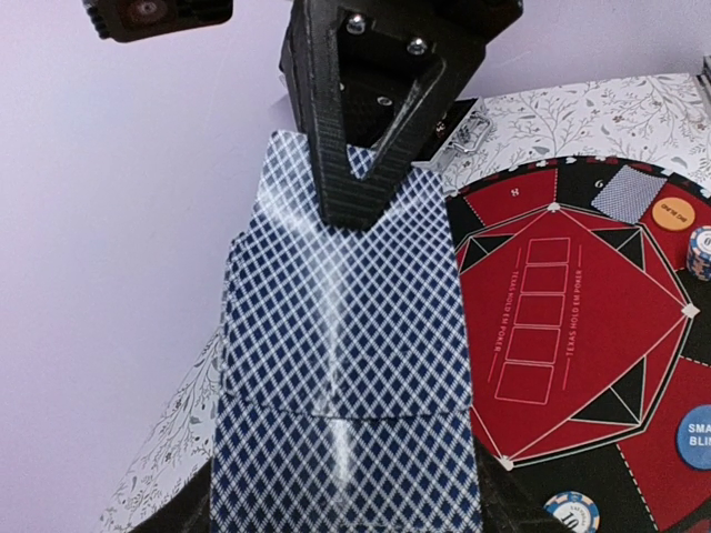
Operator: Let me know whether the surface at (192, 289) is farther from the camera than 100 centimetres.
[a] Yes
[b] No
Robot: b
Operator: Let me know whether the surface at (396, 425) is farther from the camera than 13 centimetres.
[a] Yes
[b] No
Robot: b
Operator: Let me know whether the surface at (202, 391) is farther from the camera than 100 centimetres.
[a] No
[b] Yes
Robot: a
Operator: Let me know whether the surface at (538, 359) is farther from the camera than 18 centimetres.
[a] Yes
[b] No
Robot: a
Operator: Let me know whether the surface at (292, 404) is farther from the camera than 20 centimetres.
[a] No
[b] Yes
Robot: a
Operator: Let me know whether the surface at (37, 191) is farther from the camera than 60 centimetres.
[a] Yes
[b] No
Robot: b
